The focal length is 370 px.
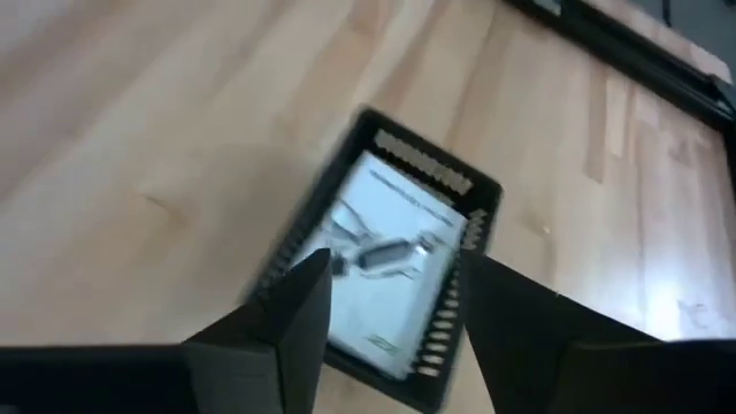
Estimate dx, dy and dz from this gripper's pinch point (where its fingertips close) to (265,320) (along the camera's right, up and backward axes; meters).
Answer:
(-0.028, -0.002, 0.044)

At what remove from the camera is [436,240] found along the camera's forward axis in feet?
0.806

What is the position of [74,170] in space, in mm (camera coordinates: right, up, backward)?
(-180, 20, -229)

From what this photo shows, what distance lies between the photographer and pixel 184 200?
0.794 feet

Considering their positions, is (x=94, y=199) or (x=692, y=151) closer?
(x=94, y=199)

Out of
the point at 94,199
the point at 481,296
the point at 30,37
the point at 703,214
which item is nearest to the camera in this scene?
the point at 481,296

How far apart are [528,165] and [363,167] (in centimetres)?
18.7

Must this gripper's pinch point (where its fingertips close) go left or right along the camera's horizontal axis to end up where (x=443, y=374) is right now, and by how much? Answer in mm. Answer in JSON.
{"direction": "right", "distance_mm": 30}

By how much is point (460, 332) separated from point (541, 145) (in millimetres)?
241

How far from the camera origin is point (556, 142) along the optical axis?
1.252 ft

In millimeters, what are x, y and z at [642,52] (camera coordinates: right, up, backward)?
(363, 199, -488)

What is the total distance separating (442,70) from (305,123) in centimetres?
16.1

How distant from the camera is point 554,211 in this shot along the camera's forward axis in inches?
13.41

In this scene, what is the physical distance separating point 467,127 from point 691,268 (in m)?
0.264

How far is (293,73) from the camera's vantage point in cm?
31.3

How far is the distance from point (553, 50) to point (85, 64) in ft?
1.556

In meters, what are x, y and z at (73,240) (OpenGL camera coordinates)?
(-0.169, -0.022, -0.213)

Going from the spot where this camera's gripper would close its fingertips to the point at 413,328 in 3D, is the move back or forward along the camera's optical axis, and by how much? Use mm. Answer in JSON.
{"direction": "forward", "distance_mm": 108}

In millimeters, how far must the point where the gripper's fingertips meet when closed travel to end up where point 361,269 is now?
114

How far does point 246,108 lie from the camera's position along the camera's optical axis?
28.5 centimetres

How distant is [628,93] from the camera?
1.523ft

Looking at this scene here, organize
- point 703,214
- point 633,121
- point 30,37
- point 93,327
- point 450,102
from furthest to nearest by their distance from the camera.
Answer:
point 633,121
point 703,214
point 450,102
point 30,37
point 93,327

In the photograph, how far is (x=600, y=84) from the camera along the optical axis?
0.452 metres

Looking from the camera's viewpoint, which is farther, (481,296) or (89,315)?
(89,315)

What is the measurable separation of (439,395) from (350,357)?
0.162 feet

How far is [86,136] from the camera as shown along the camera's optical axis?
23.9 centimetres

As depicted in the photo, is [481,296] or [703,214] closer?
[481,296]
